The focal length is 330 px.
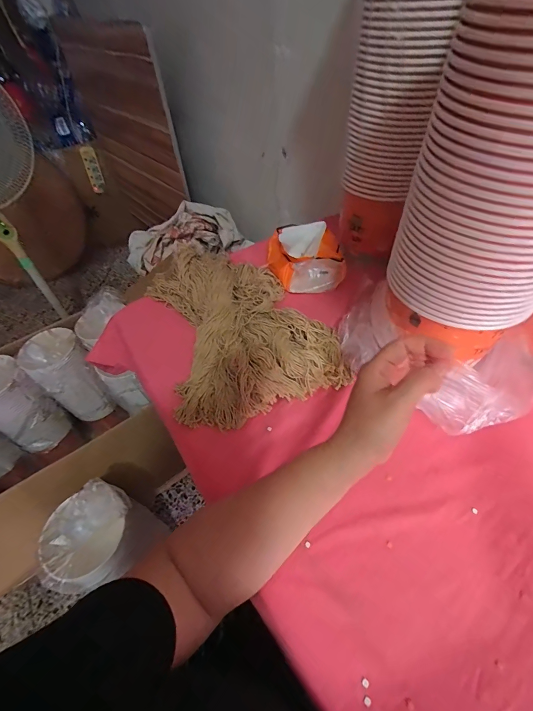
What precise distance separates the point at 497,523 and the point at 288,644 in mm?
244

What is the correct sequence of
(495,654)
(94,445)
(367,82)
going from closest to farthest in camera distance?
(495,654), (367,82), (94,445)

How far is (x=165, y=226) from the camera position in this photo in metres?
1.218

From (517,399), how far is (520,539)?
0.148 m

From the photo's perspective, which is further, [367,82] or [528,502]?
[367,82]

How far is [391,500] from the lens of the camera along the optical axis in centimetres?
36.8

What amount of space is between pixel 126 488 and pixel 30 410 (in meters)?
0.416

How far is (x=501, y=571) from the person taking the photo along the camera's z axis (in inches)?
12.56

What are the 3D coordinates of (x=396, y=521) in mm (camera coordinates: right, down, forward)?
(141, 180, 355)

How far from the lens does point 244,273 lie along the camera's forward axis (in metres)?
0.566

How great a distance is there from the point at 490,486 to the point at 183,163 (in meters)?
1.458

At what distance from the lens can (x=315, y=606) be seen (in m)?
0.317

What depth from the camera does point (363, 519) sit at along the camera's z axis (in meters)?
0.357

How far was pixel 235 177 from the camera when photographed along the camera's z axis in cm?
129.8

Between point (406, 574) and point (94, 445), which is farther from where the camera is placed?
point (94, 445)

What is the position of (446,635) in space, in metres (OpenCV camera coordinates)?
(0.162, 0.251, 0.293)

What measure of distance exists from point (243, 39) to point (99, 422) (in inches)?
53.88

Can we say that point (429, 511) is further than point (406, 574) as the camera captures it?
Yes

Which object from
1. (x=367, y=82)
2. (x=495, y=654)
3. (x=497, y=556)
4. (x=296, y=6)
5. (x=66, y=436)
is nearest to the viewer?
(x=495, y=654)

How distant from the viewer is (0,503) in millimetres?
714

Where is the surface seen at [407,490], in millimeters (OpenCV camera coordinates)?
(161, 154, 373)

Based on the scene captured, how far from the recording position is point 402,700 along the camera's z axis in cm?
27.0

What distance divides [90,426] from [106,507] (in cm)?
61.5
